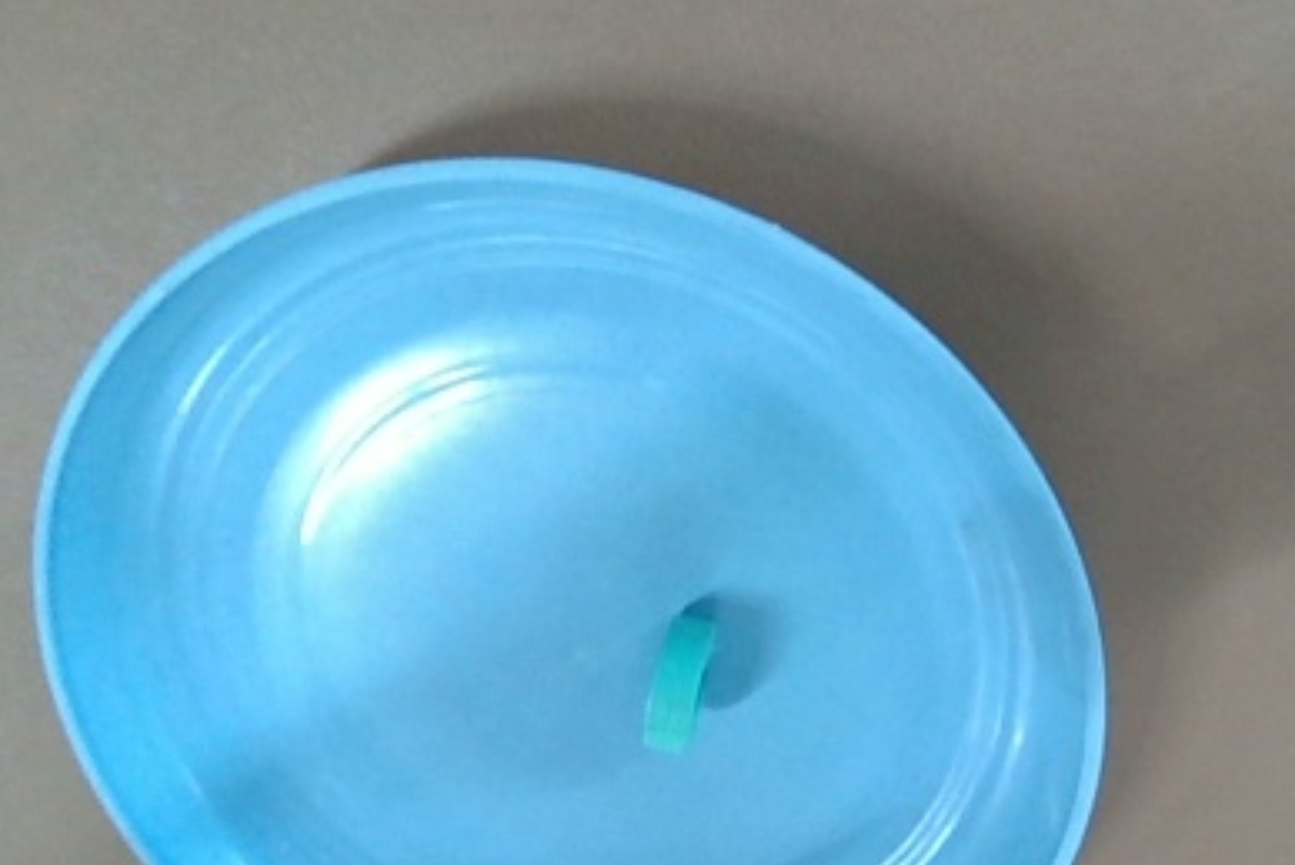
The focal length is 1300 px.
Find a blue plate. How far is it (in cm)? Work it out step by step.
Position in the image: (542, 562)
Edges: (41, 616), (1093, 607)
Span in pixels = sqrt((1093 - 41)^2 + (616 - 607)^2) = 1052 px
Physical span ≈ 19.1 cm
Distance from the camera = focal length * physical span / span in pixels = 1300 * 19.1 / 1052 = 23.6 cm
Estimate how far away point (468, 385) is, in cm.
23.2
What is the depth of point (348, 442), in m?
0.240
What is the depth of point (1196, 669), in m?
0.240
